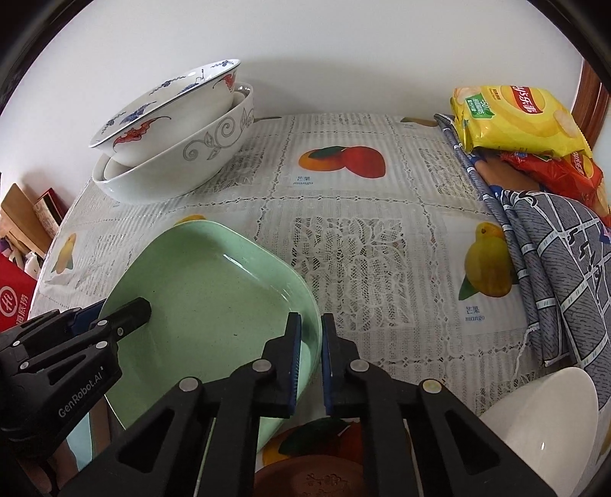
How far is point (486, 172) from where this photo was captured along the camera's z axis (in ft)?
0.595

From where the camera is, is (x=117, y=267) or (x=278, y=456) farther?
(x=117, y=267)

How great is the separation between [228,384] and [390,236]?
140mm

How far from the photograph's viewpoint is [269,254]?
136 millimetres

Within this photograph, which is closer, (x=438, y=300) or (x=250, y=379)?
(x=250, y=379)

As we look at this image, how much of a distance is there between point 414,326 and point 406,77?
1.015 ft

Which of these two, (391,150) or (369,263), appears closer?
(369,263)

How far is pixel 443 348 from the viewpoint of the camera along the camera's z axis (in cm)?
12.0

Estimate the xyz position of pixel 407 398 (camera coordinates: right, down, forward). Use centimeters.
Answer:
(3.2, 4.6, 6.4)

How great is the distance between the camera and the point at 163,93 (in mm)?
205

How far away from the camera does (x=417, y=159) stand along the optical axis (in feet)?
0.685

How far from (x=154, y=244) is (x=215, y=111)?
0.410ft

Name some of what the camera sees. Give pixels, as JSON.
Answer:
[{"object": "brown round saucer", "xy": [309, 478]}]

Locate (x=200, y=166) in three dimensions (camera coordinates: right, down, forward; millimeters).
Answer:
(-89, -77, 166)

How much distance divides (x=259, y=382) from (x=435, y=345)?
10.7 cm

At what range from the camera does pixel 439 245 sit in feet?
0.504

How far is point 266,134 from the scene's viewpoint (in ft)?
0.825

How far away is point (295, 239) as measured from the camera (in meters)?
0.165
